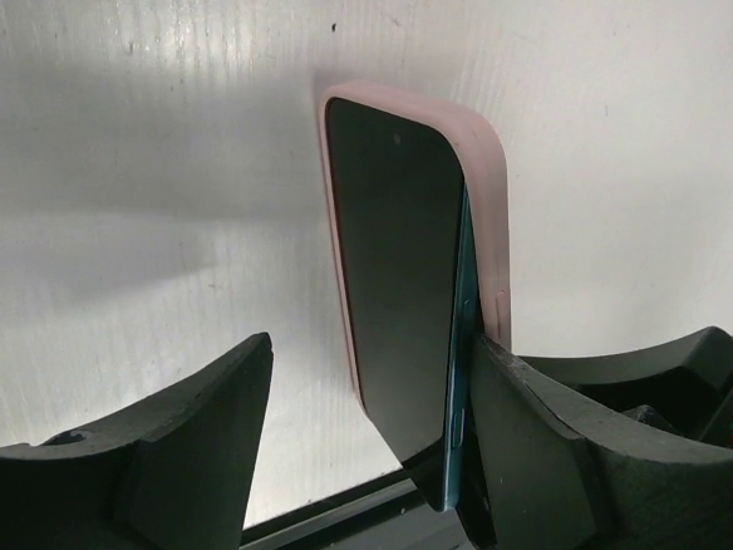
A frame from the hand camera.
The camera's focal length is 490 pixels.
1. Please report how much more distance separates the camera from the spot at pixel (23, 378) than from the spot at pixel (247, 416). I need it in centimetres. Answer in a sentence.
Behind the spot at pixel (247, 416), at a greater camera distance, sits the spot at pixel (23, 378), by 3.1 cm.
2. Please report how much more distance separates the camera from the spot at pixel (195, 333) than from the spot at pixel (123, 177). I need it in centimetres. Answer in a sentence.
Behind the spot at pixel (123, 177), at a greater camera distance, sits the spot at pixel (195, 333), by 3.3 cm.
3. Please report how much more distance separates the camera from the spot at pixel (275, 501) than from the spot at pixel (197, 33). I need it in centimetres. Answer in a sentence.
Behind the spot at pixel (197, 33), at a greater camera distance, sits the spot at pixel (275, 501), by 9.8 cm.
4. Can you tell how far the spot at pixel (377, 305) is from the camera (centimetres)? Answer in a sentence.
The z-distance from the camera to the spot at pixel (377, 305) is 17.2 cm.
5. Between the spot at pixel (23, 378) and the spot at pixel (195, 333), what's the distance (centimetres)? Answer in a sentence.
The spot at pixel (23, 378) and the spot at pixel (195, 333) sit about 5.3 cm from each other.
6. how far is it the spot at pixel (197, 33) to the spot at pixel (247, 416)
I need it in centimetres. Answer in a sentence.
The Euclidean distance from the spot at pixel (197, 33) to the spot at pixel (247, 416) measures 10.5 cm.
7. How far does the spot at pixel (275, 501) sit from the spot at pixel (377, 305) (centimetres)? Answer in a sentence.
The straight-line distance between the spot at pixel (377, 305) and the spot at pixel (275, 501) is 12.7 cm.
